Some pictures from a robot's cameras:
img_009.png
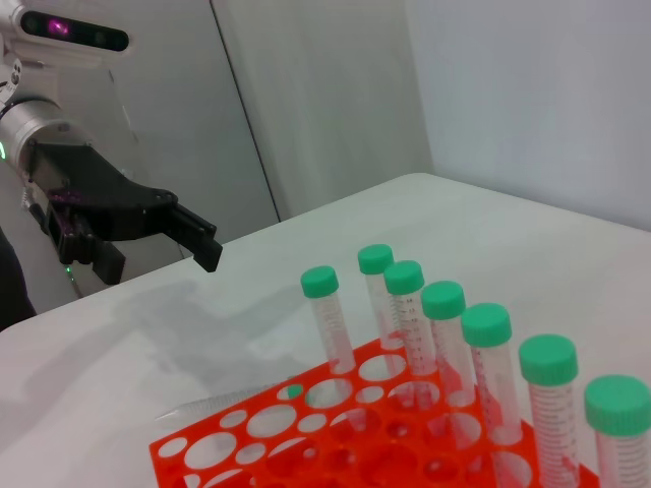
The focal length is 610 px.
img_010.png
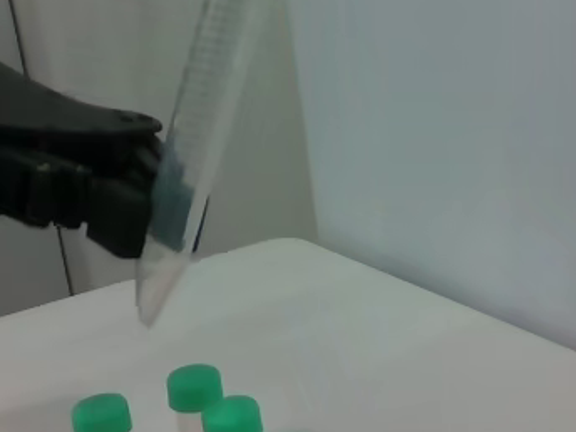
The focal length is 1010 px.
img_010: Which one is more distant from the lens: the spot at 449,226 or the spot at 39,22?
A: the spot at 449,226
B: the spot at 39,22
B
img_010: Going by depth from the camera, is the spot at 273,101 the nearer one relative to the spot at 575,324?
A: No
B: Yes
A
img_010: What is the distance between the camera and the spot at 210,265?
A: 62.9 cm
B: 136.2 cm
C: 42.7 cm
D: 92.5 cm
D
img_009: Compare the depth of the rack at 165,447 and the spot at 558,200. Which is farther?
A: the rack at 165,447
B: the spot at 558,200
B
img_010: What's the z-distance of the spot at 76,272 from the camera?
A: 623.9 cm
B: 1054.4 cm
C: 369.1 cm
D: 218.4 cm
D
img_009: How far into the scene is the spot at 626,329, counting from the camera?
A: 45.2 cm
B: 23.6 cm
A
